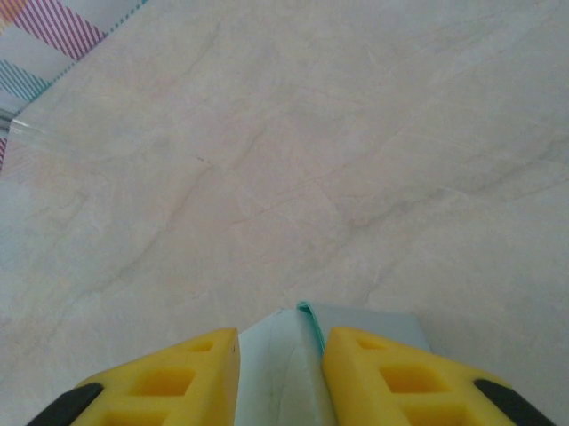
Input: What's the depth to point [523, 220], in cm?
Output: 15.7 cm.
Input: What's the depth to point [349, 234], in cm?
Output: 20.5 cm.
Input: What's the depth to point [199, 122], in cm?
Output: 31.3 cm.
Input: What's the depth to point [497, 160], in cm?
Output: 16.9 cm.
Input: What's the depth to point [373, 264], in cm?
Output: 19.3 cm.
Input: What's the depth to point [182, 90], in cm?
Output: 34.1 cm.
